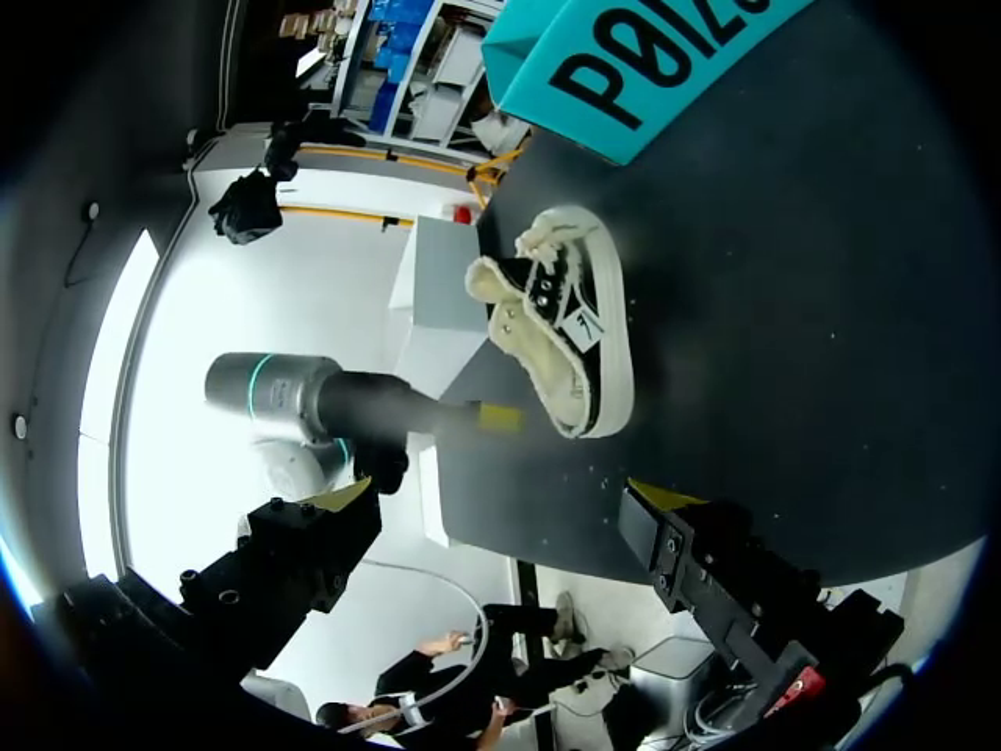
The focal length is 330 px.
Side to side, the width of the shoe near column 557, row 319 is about 0.12m.
